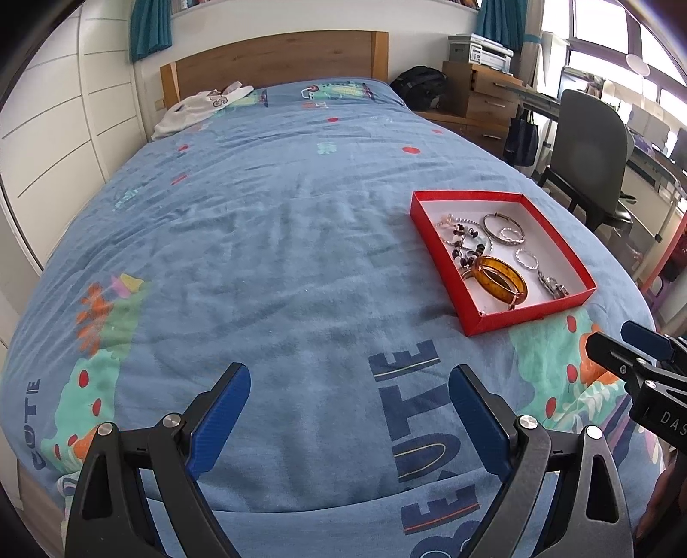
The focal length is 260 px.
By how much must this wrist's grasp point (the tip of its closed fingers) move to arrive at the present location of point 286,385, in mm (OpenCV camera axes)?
(-51, 41, 74)

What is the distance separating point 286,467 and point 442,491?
0.120m

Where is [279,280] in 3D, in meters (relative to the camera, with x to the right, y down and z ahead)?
(-0.074, -0.013, 0.276)

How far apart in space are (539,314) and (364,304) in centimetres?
19.3

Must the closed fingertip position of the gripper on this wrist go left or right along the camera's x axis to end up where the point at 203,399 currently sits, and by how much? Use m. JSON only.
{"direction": "left", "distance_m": 0.052}

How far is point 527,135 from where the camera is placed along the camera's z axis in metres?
1.223

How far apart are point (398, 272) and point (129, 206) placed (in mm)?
598

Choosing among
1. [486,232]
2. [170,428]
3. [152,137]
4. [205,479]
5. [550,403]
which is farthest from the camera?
[152,137]

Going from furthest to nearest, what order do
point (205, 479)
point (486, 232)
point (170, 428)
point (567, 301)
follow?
point (486, 232)
point (567, 301)
point (205, 479)
point (170, 428)

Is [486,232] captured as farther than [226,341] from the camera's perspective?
Yes

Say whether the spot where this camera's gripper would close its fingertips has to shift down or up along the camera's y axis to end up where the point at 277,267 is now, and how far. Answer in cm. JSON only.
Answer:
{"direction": "up", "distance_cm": 6.3}

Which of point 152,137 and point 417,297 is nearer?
point 417,297

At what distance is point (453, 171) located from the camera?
46.3cm

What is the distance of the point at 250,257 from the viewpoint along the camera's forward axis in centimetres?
30.0

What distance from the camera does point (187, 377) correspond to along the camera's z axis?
0.665 feet

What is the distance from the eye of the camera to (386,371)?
21.2 cm

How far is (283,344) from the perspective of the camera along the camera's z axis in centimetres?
22.9

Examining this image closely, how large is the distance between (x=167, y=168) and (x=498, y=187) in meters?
0.821

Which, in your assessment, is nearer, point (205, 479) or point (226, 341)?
point (205, 479)

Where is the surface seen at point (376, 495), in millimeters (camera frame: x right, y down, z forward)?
(21, 150, 153)

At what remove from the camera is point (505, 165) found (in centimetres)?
55.5

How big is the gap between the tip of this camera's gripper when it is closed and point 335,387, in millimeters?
85

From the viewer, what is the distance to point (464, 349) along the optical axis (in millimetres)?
222

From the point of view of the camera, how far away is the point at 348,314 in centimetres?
24.7

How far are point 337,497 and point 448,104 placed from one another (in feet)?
7.017

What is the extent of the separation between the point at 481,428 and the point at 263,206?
0.385 metres

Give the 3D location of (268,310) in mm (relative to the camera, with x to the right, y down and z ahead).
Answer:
(-79, 18, 252)
